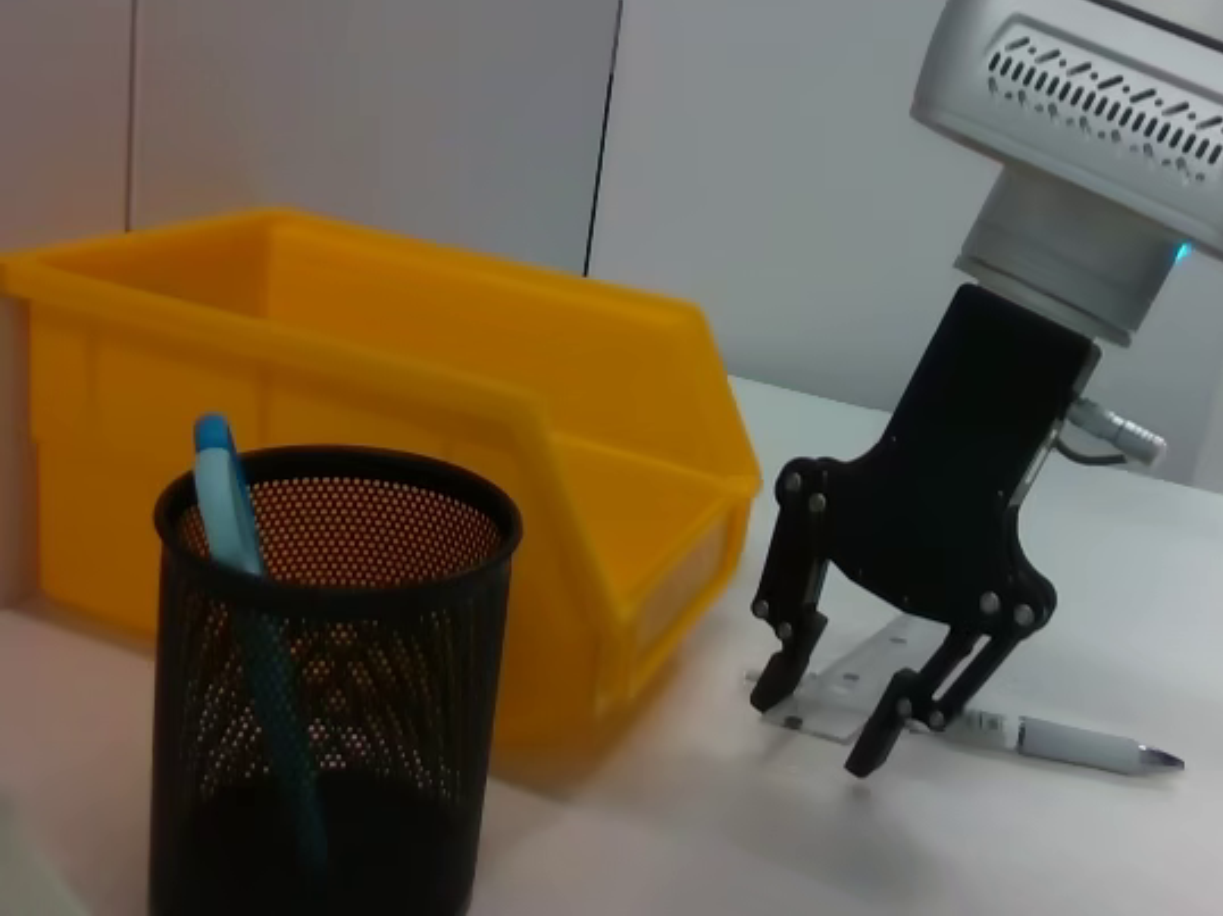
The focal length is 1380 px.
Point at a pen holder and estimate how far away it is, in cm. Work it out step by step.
Location: (360, 648)
Opposite edges: (155, 680), (496, 685)
Apparent span = sqrt((496 - 155)**2 + (685 - 680)**2) = 341 px
Actual span ~ 7.6 cm
Depth = focal length * actual span / apparent span = 1380 * 7.6 / 341 = 30.8 cm
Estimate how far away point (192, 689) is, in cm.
30.5
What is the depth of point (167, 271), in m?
0.49
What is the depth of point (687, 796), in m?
0.42
